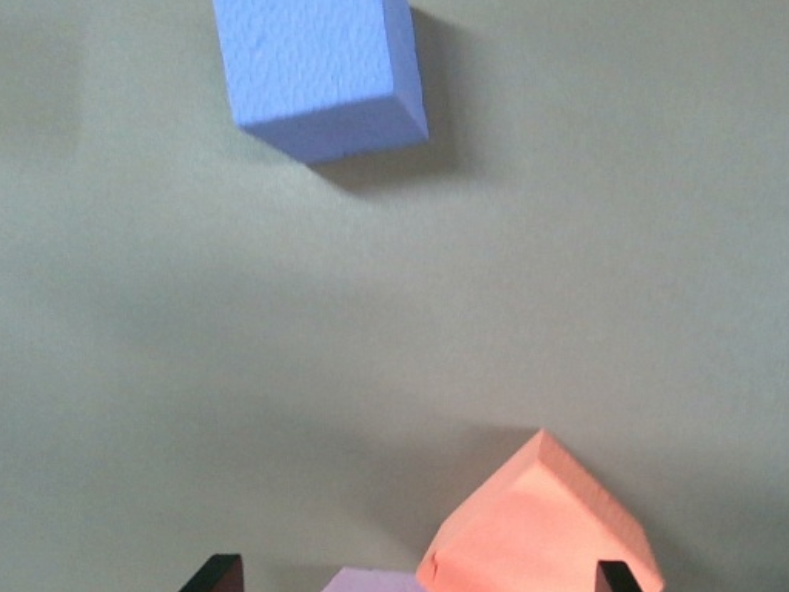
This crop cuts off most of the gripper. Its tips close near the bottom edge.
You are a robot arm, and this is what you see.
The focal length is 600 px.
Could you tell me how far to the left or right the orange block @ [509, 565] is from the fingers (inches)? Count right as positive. +1.1
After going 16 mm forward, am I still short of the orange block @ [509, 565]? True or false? True
